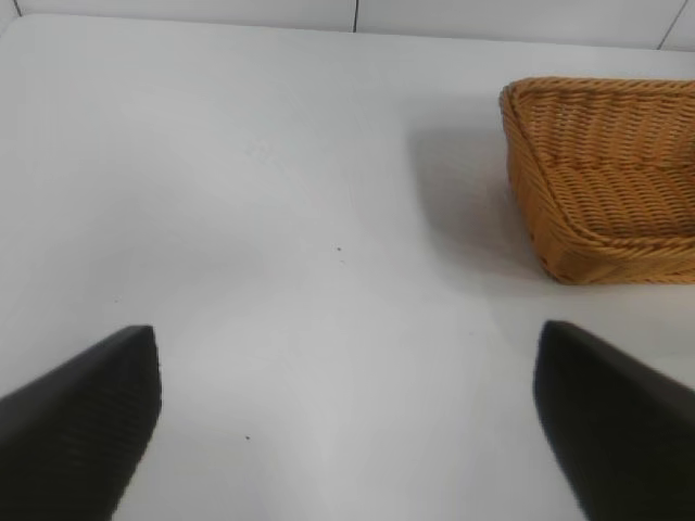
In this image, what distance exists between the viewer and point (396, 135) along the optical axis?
1.834 feet

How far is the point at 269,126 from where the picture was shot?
552 millimetres

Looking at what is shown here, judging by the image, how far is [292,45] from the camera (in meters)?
0.650

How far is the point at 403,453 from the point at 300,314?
0.122 metres

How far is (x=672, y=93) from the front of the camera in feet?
1.678

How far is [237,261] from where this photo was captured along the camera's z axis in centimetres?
43.8

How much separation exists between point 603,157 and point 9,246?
0.521m

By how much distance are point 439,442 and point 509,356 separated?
3.40 inches

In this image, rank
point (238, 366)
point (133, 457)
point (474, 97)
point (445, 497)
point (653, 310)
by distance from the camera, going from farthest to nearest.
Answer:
point (474, 97), point (653, 310), point (238, 366), point (445, 497), point (133, 457)

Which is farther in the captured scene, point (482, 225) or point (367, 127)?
point (367, 127)

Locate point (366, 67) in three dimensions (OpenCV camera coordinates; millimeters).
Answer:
(14, -201, 635)

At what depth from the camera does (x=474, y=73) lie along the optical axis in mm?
647

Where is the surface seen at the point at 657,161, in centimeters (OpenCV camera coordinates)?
(29.3, -8.2, 54.6)

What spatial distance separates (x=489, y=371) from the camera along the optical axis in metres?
0.390

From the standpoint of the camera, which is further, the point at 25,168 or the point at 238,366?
the point at 25,168

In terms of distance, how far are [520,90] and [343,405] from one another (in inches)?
11.86

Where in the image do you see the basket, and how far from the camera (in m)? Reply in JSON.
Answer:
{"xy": [608, 175], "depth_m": 0.531}

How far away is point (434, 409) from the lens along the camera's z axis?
0.368 metres
